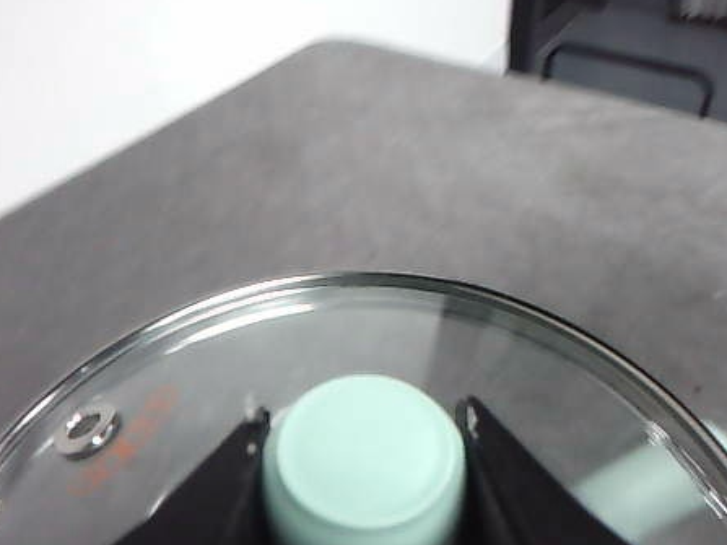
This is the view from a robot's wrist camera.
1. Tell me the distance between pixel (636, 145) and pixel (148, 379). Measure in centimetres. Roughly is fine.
Around 63 centimetres.
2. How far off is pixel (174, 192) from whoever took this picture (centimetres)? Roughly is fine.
63 centimetres, roughly.
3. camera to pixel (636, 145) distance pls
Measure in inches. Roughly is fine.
It's 28 inches away.
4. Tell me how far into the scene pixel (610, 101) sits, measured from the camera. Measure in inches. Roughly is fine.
It's roughly 30 inches from the lens.
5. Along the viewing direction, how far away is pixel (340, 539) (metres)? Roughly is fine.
Somewhere near 0.10 metres.
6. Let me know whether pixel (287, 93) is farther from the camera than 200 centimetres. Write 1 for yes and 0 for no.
0
